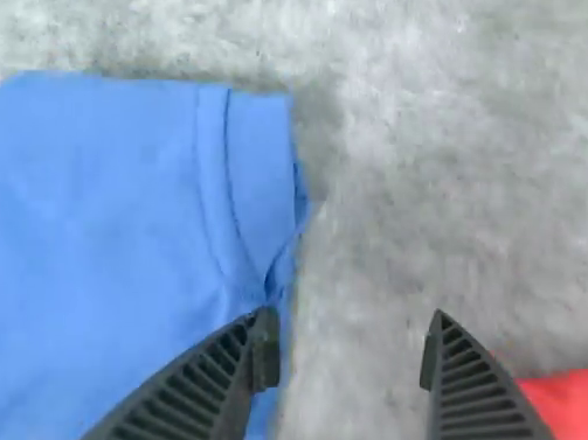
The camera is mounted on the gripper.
Ranking point 241,360 and point 289,371 by depth, the farther comes out as point 289,371.
Ranking point 45,432 and point 405,50 by depth, the farther comes out as point 405,50.
The depth at point 299,151 is 180 mm.
The 3D distance between point 241,360 and point 289,371 comes to 73 mm.
Point 48,156 appears at a camera distance of 167 mm.
From where the picture was taken, point 325,319 is about 180 mm away.
